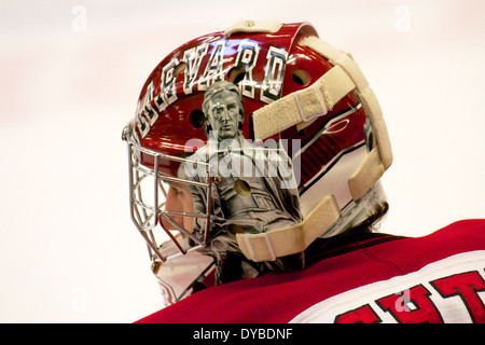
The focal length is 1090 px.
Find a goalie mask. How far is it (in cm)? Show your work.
Location: (250, 152)
Edges: (151, 253), (349, 55)
Apparent size = sqrt((349 - 151)^2 + (253 - 55)^2) = 280 px
Actual size: about 30.0 cm
Distance = focal length * actual size / apparent size = 1090 * 30.0 / 280 = 116.8 cm
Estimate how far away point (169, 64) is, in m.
1.20
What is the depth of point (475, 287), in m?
1.10
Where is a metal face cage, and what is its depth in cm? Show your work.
Location: (155, 202)
Edges: (129, 125), (182, 253)
Apparent size = sqrt((182 - 129)^2 + (253 - 125)^2) = 139 px
Actual size: about 16.0 cm
Distance = focal length * actual size / apparent size = 1090 * 16.0 / 139 = 125.5 cm
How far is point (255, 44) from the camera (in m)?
1.16
